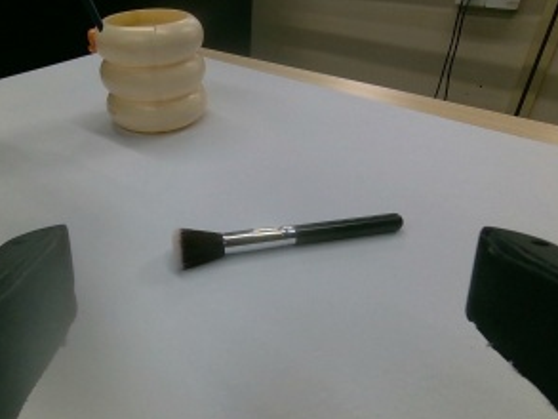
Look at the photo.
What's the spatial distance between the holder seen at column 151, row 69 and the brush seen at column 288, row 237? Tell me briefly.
It's about 20.8 centimetres.
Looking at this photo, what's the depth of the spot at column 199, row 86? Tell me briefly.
Around 40.1 centimetres.
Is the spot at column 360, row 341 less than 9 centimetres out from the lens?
no
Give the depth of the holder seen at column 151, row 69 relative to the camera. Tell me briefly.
The camera is 35.7 centimetres from the holder seen at column 151, row 69.
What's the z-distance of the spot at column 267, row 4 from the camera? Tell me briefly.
Maybe 165.9 centimetres.
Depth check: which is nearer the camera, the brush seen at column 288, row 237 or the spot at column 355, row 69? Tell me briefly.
That would be the brush seen at column 288, row 237.
